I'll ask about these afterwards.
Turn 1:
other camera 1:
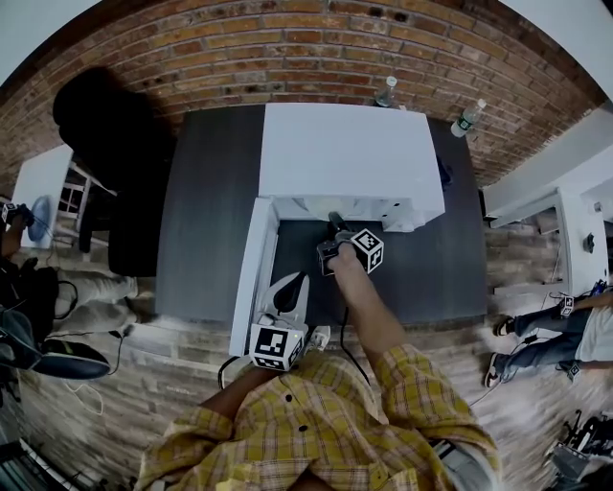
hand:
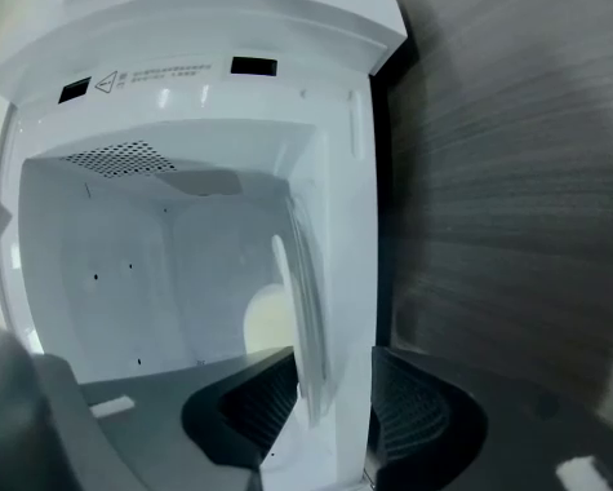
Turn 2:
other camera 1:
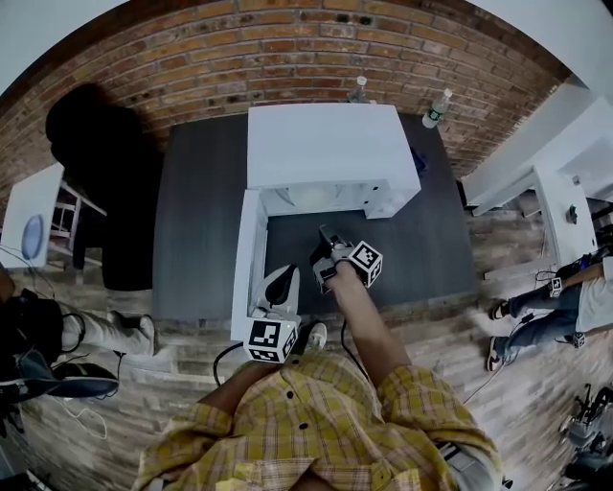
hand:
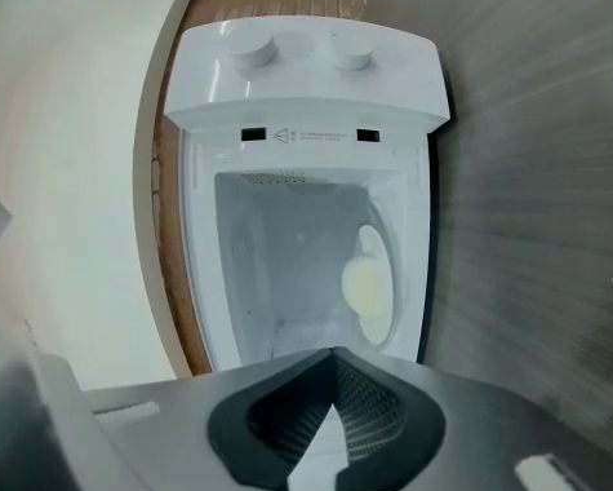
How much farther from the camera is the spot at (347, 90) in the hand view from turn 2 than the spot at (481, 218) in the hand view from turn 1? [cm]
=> 6.9 cm
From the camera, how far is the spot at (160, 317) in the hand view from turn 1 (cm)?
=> 25.0 cm
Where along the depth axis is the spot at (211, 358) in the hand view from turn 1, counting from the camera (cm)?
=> 31.2 cm
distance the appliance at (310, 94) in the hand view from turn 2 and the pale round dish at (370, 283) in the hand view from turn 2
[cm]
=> 20.3 cm
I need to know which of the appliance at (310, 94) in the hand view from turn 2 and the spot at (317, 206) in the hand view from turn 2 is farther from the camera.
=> The spot at (317, 206) in the hand view from turn 2
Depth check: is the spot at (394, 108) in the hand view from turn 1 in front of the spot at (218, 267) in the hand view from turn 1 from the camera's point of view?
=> Yes
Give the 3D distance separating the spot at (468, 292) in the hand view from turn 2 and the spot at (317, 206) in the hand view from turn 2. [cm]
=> 31.7 cm
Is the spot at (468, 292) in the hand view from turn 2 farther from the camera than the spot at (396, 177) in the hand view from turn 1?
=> Yes
